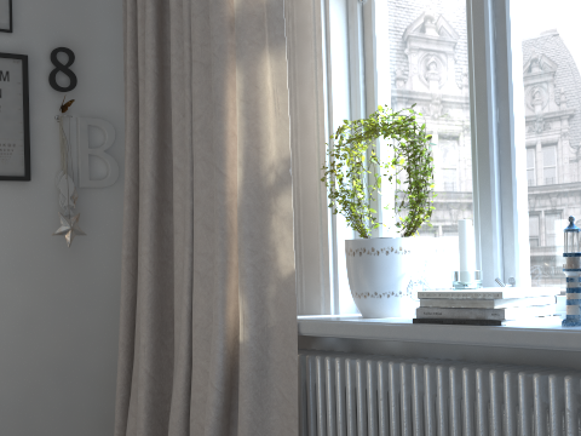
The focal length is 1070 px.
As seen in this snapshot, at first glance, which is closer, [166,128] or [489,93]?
[489,93]

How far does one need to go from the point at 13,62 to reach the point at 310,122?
3.59 feet

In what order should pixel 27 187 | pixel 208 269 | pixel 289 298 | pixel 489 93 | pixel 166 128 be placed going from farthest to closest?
pixel 27 187 > pixel 166 128 > pixel 208 269 > pixel 289 298 > pixel 489 93

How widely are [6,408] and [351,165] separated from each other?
4.59 feet

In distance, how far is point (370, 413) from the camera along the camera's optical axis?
8.89 ft

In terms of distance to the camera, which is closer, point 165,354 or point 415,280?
point 415,280

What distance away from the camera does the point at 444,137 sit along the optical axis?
2870mm

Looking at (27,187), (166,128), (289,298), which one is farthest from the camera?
(27,187)

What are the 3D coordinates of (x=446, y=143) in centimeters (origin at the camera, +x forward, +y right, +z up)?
(287, 42, 20)

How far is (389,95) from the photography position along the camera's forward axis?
3.06 meters

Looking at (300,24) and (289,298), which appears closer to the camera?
(289,298)

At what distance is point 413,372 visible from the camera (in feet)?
8.46

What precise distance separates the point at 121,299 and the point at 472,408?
1400mm

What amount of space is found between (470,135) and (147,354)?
1.20 m

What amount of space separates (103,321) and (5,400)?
42 centimetres

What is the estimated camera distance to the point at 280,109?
2.91 metres

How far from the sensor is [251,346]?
2946 millimetres

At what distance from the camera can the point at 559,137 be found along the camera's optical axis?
8.35 ft

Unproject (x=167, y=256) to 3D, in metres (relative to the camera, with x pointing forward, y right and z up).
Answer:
(3.36, -0.38, -0.12)

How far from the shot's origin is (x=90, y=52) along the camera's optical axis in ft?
12.4

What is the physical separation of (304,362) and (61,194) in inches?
45.2

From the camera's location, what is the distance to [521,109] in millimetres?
2646

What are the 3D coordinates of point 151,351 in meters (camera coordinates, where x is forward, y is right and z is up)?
(3.28, -0.42, -0.40)
